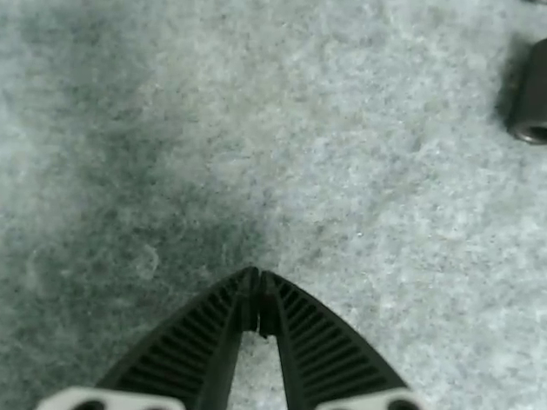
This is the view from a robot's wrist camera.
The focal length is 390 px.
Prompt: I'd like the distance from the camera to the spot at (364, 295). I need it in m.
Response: 0.133 metres.

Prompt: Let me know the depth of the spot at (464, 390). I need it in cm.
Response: 12.8 centimetres.

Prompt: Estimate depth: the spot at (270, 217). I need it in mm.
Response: 137 millimetres.

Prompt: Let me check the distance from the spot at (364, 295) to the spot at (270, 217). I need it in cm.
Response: 4.2 centimetres.

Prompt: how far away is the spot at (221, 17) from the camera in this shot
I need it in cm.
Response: 14.7 centimetres.

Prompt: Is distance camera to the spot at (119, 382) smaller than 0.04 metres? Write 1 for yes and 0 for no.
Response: 0

